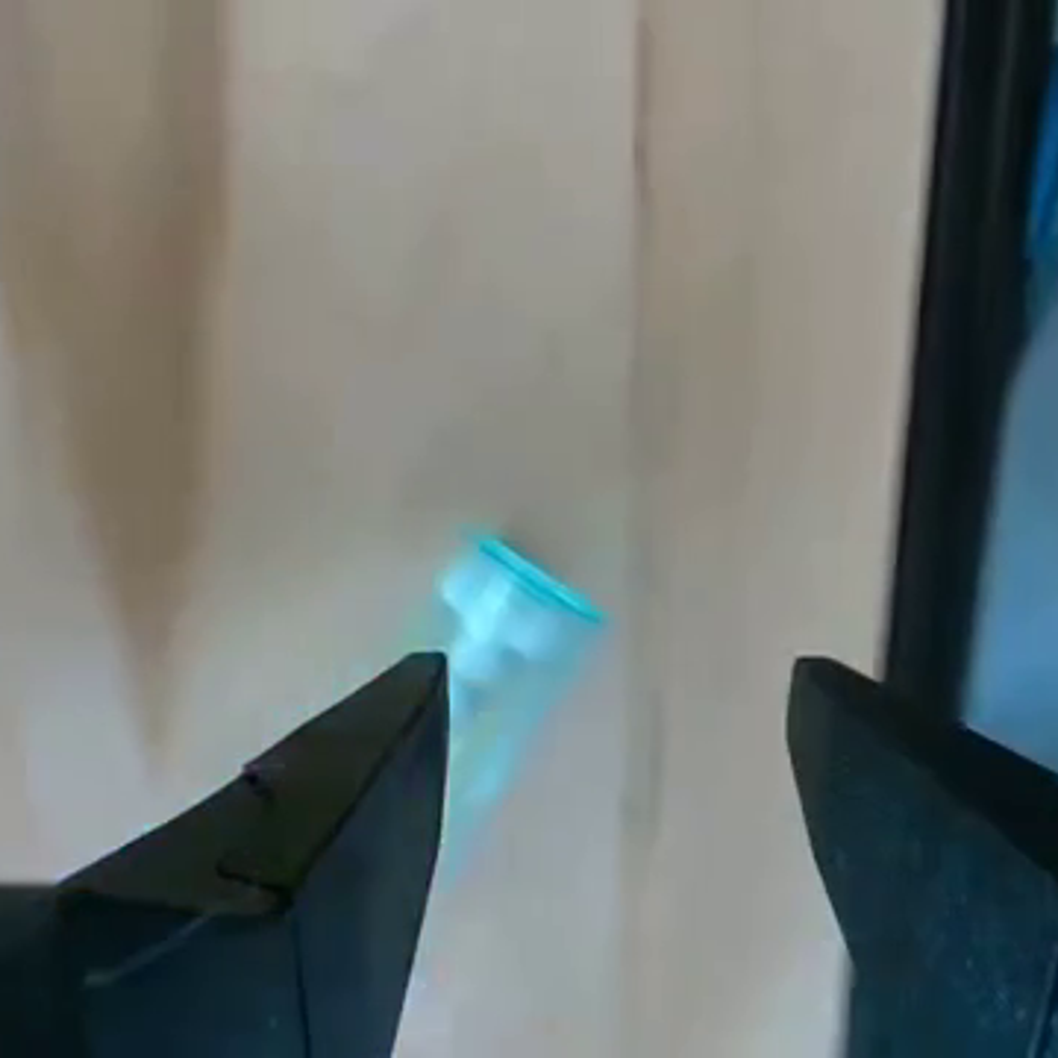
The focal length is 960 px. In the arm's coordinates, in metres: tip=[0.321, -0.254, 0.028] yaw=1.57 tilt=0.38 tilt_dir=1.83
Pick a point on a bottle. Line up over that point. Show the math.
Bottle: at (498, 636)
Where the gripper would land: (526, 603)
Gap right in the picture ≈ -0.004 m
Gap up in the picture ≈ -0.004 m
Picture right, in the arm's axes = (cos(yaw), sin(yaw)) = (cos(1.57), sin(1.57)) = (0.001, 1.000)
Picture up, in the arm's axes = (-sin(yaw), cos(yaw)) = (-1.000, 0.001)
Move = gap right * picture right + gap up * picture up = -0.004 * (0.001, 1.000) + (-0.004) * (-1.000, 0.001) = (0.004, -0.004) m
New position = tip + move = (0.321, -0.254) + (0.004, -0.004) = (0.325, -0.258) m
Length of the move = sqrt(0.004^2 + (-0.004)^2) = 0.006 m
Already lined up (within 0.02 m)? 0.006 < 0.02, so yes
